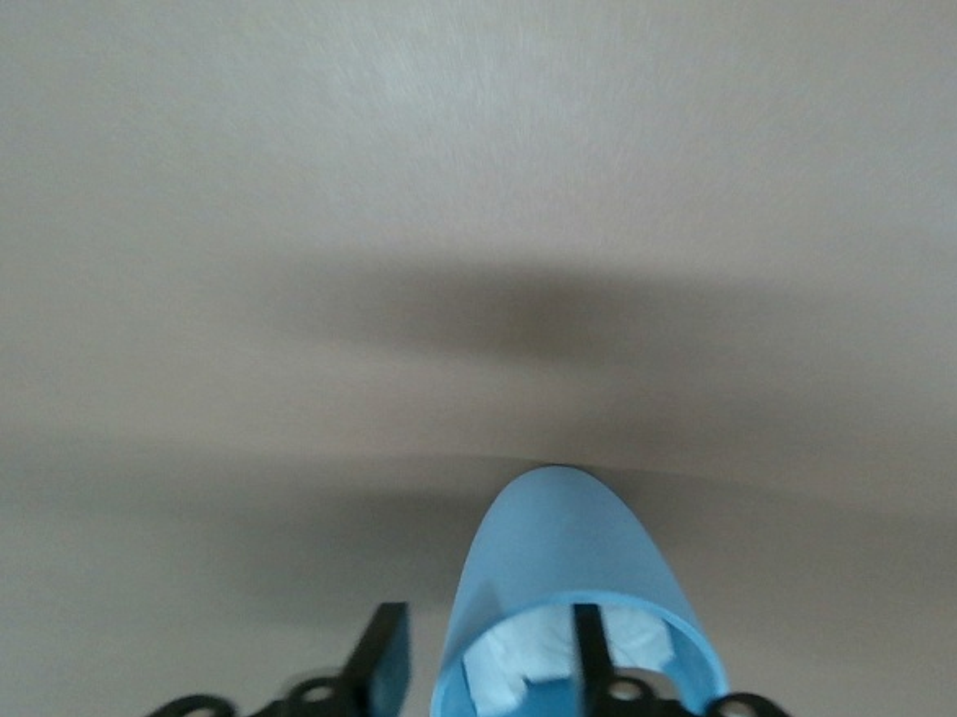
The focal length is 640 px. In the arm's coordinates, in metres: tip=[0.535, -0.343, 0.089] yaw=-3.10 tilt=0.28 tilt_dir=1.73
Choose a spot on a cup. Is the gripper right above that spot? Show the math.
Cup: at (556, 547)
Spot straight below the gripper: (489, 577)
Gap right in the image ≈ 0.019 m
Gap up in the image ≈ 0.010 m
Image right, in the arm's axes = (cos(yaw), sin(yaw)) = (cos(-3.10), sin(-3.10)) = (-0.999, -0.042)
Image up, in the arm's axes = (-sin(yaw), cos(yaw)) = (0.042, -0.999)
Move = gap right × image right + gap up × image up = 0.019 × (-0.999, -0.042) + 0.010 × (0.042, -0.999) = (-0.019, -0.011) m
Goal = tip + move = (0.535, -0.343) + (-0.019, -0.011) = (0.516, -0.354) m
Length of the move = √((-0.019)² + (-0.011)²) = 0.022 m
Lined up (within 0.02 m)? 0.022 ≥ 0.02, so no
